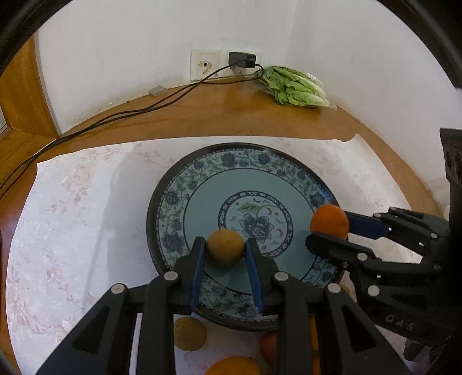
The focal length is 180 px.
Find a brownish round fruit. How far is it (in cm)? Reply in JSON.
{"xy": [225, 247], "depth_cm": 11.0}
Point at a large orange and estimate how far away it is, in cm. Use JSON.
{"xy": [329, 219], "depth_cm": 11.5}
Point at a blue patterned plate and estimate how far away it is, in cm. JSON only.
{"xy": [254, 190], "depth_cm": 16.9}
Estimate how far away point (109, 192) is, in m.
0.153
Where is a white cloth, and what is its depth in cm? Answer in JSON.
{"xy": [79, 241], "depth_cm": 11.7}
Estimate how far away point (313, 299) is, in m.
0.063
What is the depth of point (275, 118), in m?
0.300
